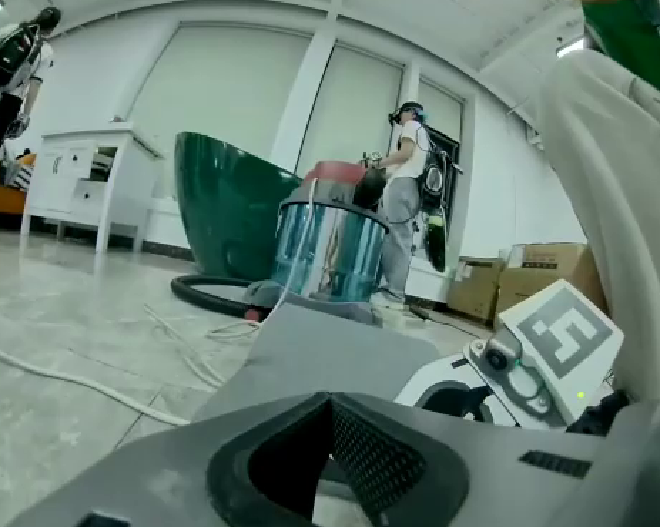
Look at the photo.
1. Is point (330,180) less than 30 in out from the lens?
Yes
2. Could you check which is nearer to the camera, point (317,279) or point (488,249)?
Point (317,279).
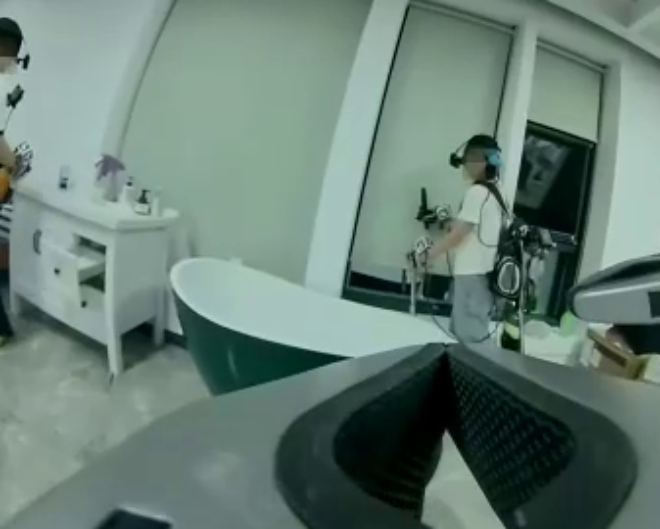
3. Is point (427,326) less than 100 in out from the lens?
Yes
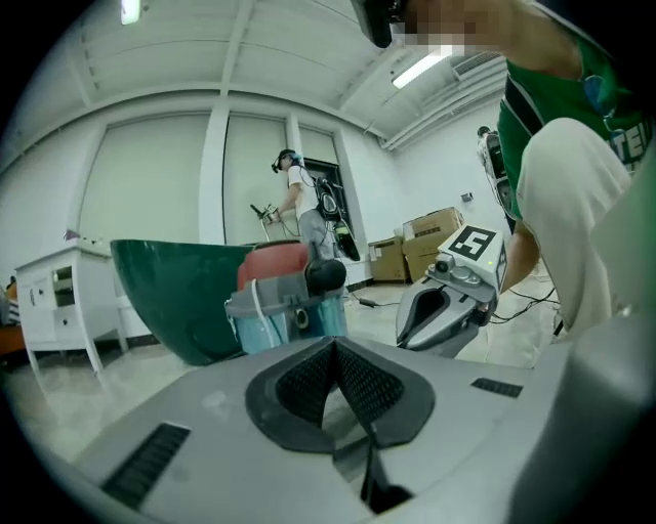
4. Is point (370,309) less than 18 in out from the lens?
No
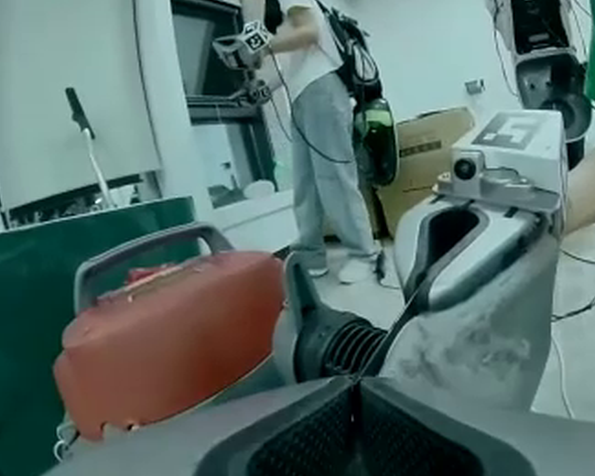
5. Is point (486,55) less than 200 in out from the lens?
Yes
